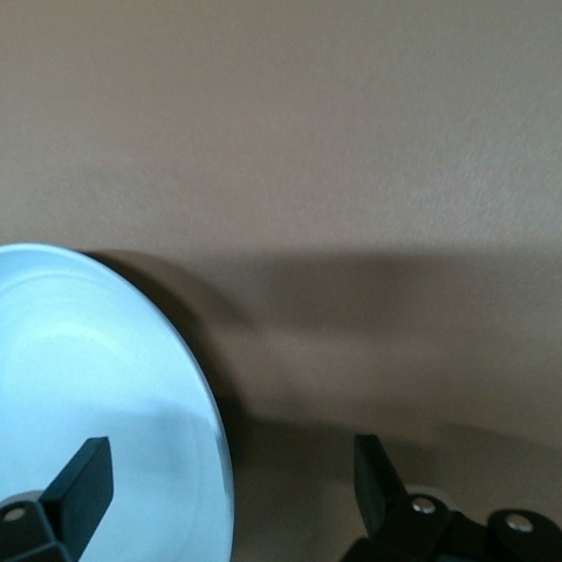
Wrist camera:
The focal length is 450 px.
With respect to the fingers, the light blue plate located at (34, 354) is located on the left.
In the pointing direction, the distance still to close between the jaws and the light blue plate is 63 millimeters.
